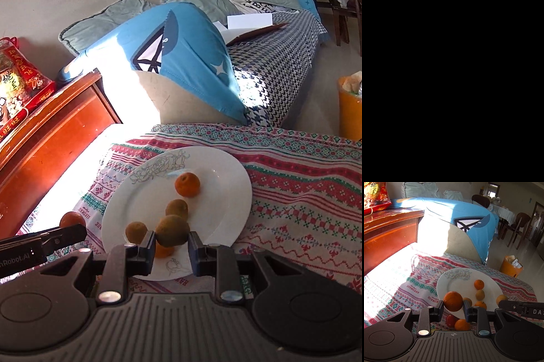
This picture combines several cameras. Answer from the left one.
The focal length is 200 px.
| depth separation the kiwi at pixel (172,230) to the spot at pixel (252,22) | 55.4 centimetres |
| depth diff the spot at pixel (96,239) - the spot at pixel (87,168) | -14.0 centimetres |
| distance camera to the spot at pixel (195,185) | 24.8 centimetres |
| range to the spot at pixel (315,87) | 86.8 centimetres |
